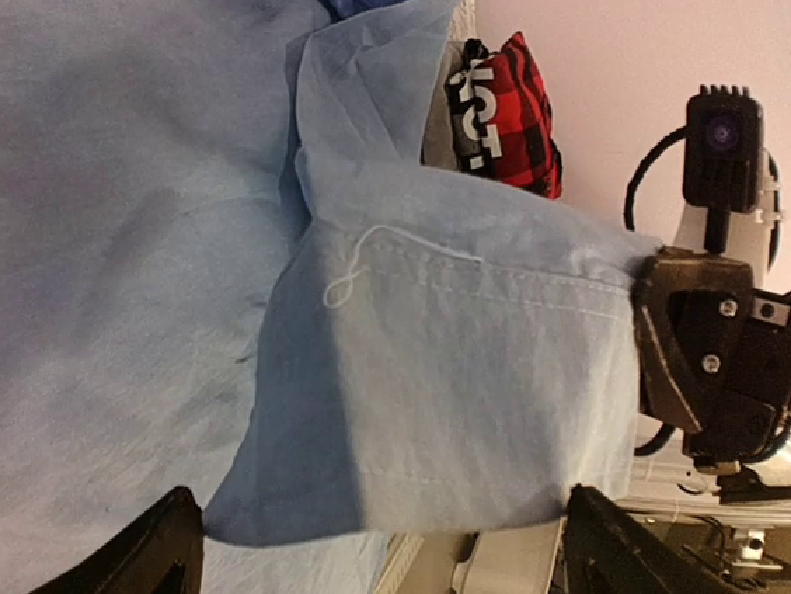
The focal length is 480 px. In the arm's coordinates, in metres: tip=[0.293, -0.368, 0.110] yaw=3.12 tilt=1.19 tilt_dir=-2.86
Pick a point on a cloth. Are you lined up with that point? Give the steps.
Cloth: pixel (122, 212)
Spot straight below the gripper: (96, 415)
Gap right in the picture ≈ 0.020 m
Gap up in the picture ≈ 0.063 m
Picture right, in the arm's axes = (cos(yaw), sin(yaw)) = (cos(3.12), sin(3.12)) = (-1.000, 0.022)
Picture up, in the arm's axes = (-sin(yaw), cos(yaw)) = (-0.022, -1.000)
Move = gap right × picture right + gap up × picture up = 0.020 × (-1.000, 0.022) + 0.063 × (-0.022, -1.000) = (-0.021, -0.063) m
Goal = tip + move = (0.293, -0.368) + (-0.021, -0.063) = (0.272, -0.431) m
Distance to move = √((-0.021)² + (-0.063)²) = 0.066 m
Lined up (within 0.02 m)? 0.066 ≥ 0.02, so no
